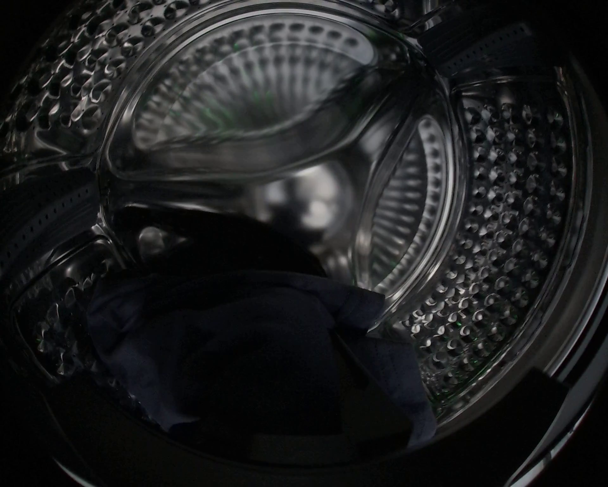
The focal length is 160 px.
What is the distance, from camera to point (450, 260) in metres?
0.195

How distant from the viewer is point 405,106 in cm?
12.5

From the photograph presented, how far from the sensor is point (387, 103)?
118mm
